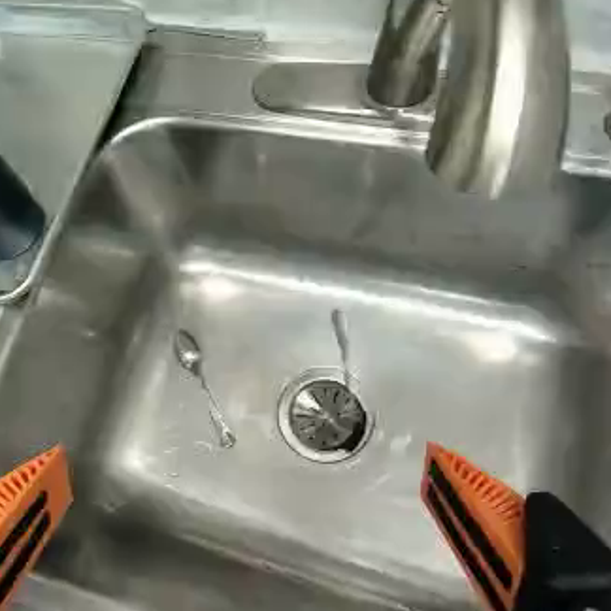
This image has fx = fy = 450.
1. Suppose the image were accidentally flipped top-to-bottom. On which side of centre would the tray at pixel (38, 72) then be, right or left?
Left.
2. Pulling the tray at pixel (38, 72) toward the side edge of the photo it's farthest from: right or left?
Right.
